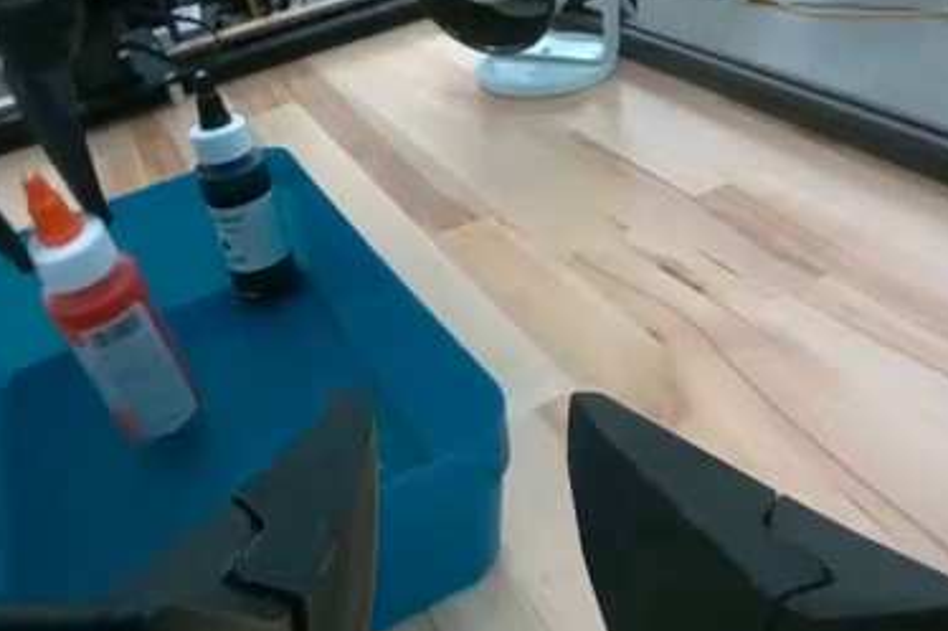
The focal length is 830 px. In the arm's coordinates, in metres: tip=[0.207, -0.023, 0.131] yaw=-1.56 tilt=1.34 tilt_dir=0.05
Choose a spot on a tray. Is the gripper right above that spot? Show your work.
Tray: at (419, 391)
Where the gripper would land: below the image
Offset right in the image ~ -0.022 m
Offset up in the image ~ 0.160 m
Image right, in the arm's axes = (cos(yaw), sin(yaw)) = (cos(-1.56), sin(-1.56)) = (0.011, -1.000)
Image up, in the arm's axes = (-sin(yaw), cos(yaw)) = (1.000, 0.011)
Move = offset right * image right + offset up * image up = -0.022 * (0.011, -1.000) + 0.160 * (1.000, 0.011) = (0.160, 0.024) m
New position = tip + move = (0.207, -0.023) + (0.160, 0.024) = (0.367, 0.001) m
Length of the move = sqrt(0.160**2 + 0.024**2) = 0.162 m
Lined up (within 0.02 m)? 0.162 >= 0.02, so no
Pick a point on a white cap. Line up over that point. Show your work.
White cap: at (221, 143)
Where the gripper would land: below the image
Offset right in the image ~ -0.104 m
Offset up in the image ~ 0.273 m
Image right, in the arm's axes = (cos(yaw), sin(yaw)) = (cos(-1.56), sin(-1.56)) = (0.011, -1.000)
Image up, in the arm's axes = (-sin(yaw), cos(yaw)) = (1.000, 0.011)
Move = offset right * image right + offset up * image up = -0.104 * (0.011, -1.000) + 0.273 * (1.000, 0.011) = (0.272, 0.107) m
New position = tip + move = (0.207, -0.023) + (0.272, 0.107) = (0.479, 0.084) m
Length of the move = sqrt(0.272**2 + 0.107**2) = 0.292 m
Lined up before moving (within 0.02 m)? 0.292 >= 0.02, so no
